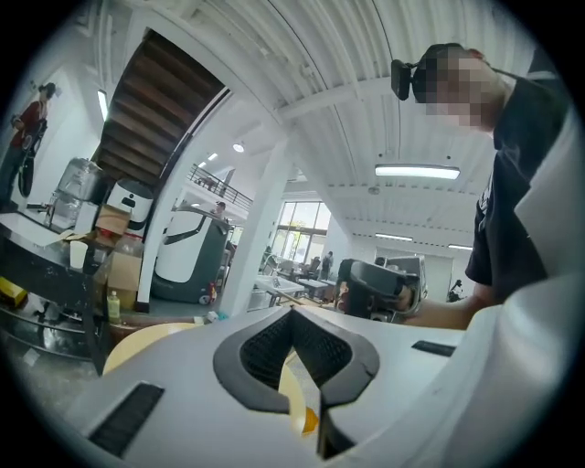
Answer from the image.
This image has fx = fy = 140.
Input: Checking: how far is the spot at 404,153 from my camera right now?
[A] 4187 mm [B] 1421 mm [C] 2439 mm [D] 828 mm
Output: [B] 1421 mm
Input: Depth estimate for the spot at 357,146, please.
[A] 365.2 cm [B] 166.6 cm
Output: [B] 166.6 cm
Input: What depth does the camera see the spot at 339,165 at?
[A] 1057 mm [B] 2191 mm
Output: [B] 2191 mm
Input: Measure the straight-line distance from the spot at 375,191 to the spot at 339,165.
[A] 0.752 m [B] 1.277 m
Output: [A] 0.752 m
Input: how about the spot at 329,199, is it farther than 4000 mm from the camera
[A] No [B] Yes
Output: [A] No
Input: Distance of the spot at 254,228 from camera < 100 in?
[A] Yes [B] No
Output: [A] Yes
